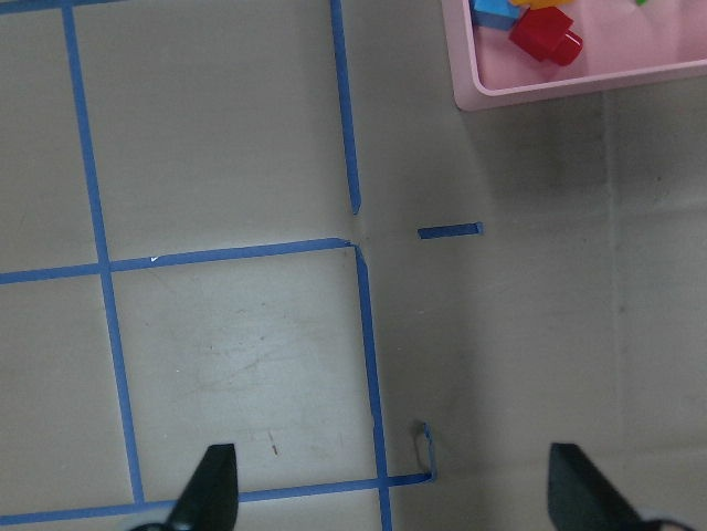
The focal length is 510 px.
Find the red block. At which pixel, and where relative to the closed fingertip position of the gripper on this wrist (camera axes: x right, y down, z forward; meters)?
(545, 37), offset (0.150, -0.256, 0.280)

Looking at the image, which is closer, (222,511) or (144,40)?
(222,511)

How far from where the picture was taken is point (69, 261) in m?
0.479

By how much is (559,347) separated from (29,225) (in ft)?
1.684

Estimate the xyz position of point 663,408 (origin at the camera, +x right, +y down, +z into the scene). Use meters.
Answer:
(0.301, 0.138, 0.500)

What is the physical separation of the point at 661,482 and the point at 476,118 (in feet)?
1.319

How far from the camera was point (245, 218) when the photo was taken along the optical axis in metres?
0.478

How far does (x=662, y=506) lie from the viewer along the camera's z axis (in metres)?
0.510

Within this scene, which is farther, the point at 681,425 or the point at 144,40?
the point at 681,425

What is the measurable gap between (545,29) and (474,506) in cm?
44.8

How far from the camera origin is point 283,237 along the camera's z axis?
18.90 inches

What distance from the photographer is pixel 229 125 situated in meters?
0.469

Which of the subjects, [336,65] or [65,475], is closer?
[336,65]

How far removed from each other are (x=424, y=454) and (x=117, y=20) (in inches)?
19.48

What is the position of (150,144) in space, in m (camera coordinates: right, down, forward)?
(-0.189, -0.113, 0.470)

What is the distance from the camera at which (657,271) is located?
0.487 m

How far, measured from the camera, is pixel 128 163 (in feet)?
1.546

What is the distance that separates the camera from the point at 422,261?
48.4 cm
